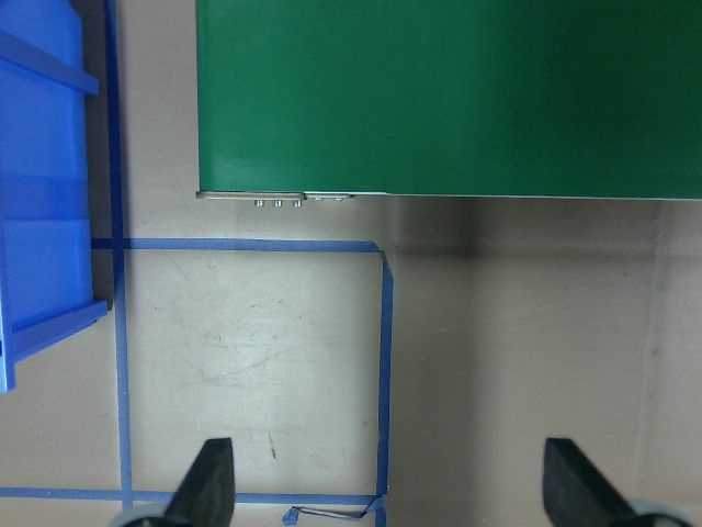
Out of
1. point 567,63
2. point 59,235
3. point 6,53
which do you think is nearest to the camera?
point 6,53

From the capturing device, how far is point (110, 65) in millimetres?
431

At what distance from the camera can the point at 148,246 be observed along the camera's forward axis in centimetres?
44.9

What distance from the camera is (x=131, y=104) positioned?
43.5 centimetres

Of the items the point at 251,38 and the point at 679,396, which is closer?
the point at 251,38

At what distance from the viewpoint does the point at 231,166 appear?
1.219 feet

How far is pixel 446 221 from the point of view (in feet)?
1.467

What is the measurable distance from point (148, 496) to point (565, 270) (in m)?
0.437

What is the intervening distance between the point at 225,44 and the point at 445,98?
0.162 meters

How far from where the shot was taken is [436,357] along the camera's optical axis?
46.2cm

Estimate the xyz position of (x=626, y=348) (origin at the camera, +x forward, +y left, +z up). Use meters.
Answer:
(0.461, -0.248, -0.075)

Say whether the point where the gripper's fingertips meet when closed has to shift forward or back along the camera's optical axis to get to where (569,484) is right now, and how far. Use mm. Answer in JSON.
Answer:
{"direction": "back", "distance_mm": 32}

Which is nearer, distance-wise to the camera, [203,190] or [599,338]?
[203,190]

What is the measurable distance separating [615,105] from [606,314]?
18.6 cm

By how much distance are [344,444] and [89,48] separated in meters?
0.412

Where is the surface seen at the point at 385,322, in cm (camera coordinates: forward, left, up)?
(45.8, -2.9, -5.1)

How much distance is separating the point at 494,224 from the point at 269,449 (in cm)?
29.0

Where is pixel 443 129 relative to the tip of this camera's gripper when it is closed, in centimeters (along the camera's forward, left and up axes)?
(21.0, -5.3, 15.7)

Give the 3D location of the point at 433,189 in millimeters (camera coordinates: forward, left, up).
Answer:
(375, -59, 56)

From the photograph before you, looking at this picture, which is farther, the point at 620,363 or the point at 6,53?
the point at 620,363

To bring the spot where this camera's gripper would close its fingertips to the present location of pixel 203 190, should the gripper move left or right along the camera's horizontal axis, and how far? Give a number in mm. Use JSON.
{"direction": "left", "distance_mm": 123}

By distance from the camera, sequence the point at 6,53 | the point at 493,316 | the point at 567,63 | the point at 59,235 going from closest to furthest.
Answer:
the point at 6,53
the point at 567,63
the point at 59,235
the point at 493,316

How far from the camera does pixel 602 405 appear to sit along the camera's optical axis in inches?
18.42

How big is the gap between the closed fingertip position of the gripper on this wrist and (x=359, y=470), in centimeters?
34.2

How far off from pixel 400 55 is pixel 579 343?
29.5cm

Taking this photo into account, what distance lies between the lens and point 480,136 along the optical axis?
37.1cm

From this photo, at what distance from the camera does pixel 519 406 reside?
46.8 centimetres
